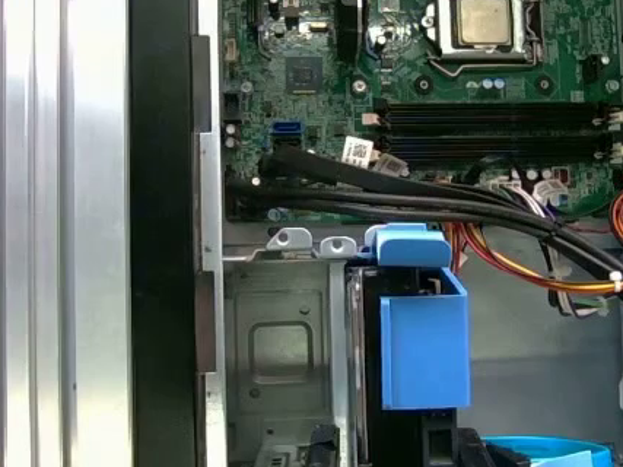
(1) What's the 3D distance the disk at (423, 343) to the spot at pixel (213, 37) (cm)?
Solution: 12.3 centimeters
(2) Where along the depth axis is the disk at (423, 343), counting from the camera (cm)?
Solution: 12.9 centimeters
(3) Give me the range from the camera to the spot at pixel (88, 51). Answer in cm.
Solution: 36.3 centimeters
